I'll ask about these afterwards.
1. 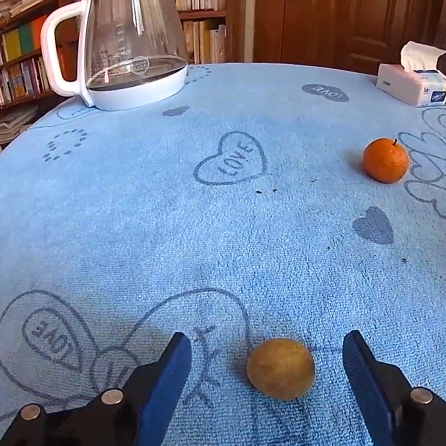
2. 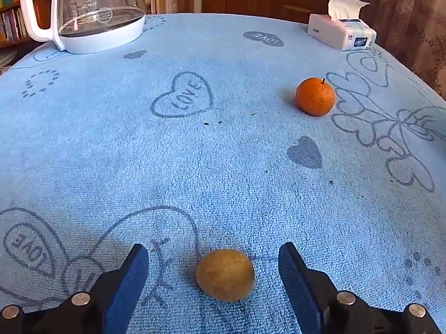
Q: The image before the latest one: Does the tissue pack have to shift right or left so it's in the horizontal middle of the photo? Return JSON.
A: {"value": "left"}
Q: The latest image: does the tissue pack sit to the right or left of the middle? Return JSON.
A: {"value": "right"}
